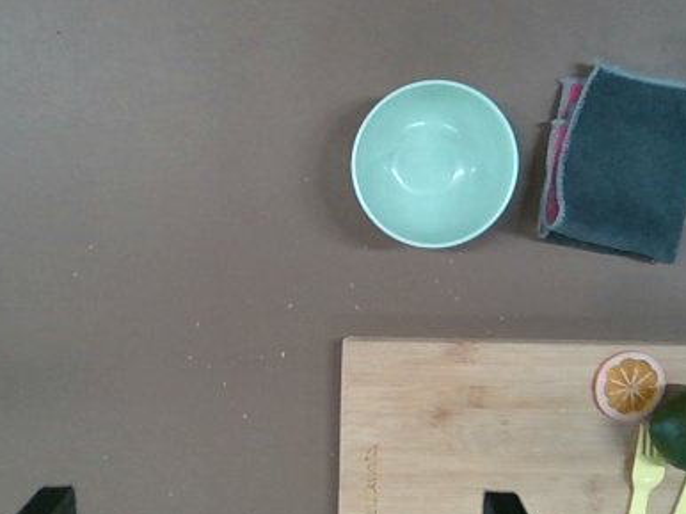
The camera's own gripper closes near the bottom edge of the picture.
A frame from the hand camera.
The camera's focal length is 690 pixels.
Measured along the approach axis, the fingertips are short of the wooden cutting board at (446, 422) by 0.386 m.
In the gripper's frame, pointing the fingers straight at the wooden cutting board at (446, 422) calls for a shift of 0.109 m right and 0.121 m down.
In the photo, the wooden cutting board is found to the right of the gripper.
